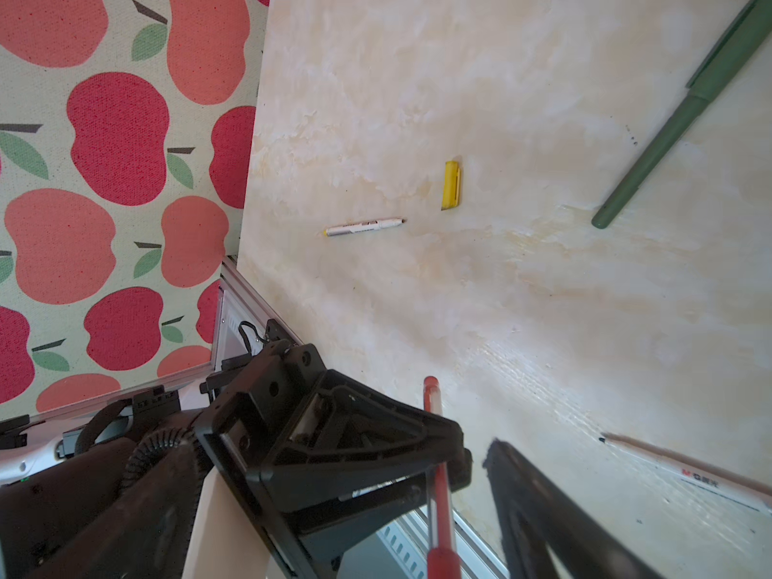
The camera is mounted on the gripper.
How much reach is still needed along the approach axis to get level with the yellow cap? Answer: 24.4 cm
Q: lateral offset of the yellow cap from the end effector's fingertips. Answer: right 10.2 cm
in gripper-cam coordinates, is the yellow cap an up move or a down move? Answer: up
